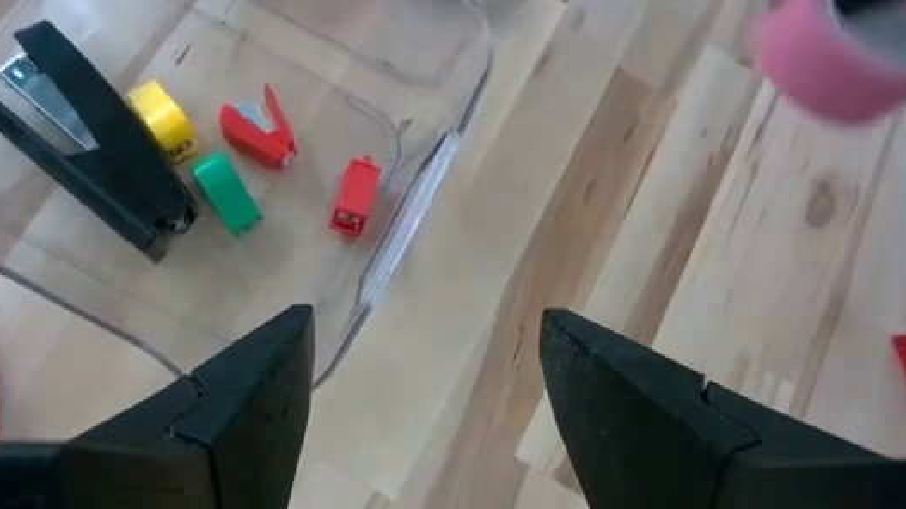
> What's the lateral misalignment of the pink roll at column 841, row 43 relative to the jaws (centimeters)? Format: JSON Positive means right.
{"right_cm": 15.2}
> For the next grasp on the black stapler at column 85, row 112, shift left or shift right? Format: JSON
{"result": "left"}
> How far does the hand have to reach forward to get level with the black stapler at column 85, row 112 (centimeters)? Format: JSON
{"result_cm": 16.1}
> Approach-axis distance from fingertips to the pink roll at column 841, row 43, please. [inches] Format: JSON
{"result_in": 4.4}
